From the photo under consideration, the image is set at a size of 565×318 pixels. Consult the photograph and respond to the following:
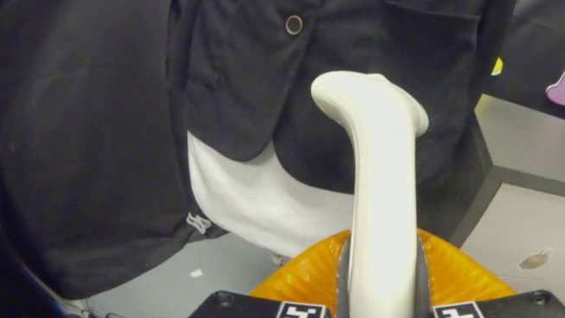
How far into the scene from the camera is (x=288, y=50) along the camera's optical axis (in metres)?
0.288

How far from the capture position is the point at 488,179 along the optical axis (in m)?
0.188

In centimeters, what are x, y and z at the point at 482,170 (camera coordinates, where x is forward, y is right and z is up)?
(19.9, 17.3, -1.7)

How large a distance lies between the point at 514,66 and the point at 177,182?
4.829ft

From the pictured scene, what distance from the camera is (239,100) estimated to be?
0.336 m

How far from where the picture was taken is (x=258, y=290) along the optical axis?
94 millimetres

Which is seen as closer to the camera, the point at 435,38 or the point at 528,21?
the point at 435,38

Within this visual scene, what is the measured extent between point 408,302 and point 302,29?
0.965ft

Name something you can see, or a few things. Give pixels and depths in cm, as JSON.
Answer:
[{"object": "floor", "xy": [199, 281], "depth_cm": 125.3}, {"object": "garment steamer", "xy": [379, 212], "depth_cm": 11.5}, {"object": "white garment", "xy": [251, 195], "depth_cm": 39.9}]

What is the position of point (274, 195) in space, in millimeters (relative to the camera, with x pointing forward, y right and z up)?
(380, -13, -57)

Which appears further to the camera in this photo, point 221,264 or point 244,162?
point 221,264

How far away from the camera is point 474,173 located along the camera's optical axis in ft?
0.699

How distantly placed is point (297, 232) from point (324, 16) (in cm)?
32.3

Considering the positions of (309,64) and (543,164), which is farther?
(309,64)

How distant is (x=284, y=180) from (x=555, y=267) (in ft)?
1.273

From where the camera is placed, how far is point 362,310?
0.088m

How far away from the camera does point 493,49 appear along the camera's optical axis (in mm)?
230

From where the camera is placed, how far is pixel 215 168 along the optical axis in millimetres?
412
